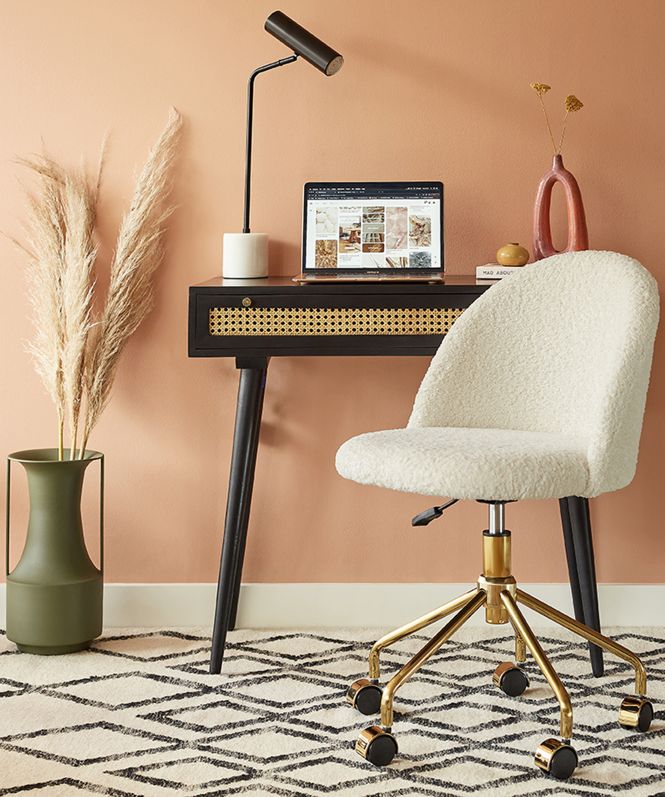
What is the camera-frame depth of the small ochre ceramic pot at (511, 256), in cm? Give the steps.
Opposite edges: (496, 254), (529, 254)
True size parallel to the image plane ≈ 7.6 cm
Apparent size = 529 − 496 = 33 px
Focal length ≈ 890 px
Depth = focal length × true size / apparent size = 890 × 7.6 / 33 = 205.0 cm
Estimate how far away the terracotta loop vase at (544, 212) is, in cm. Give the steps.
Opposite edges: (556, 154), (565, 252)
True size parallel to the image plane ≈ 23.1 cm
Apparent size = √((565 − 556)² + (252 − 154)²) = 98 px
Depth = focal length × true size / apparent size = 890 × 23.1 / 98 = 209.8 cm
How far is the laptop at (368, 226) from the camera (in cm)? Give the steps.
Opposite edges: (302, 232), (443, 232)
True size parallel to the image plane ≈ 33.8 cm
Apparent size = 443 − 302 = 141 px
Depth = focal length × true size / apparent size = 890 × 33.8 / 141 = 213.3 cm
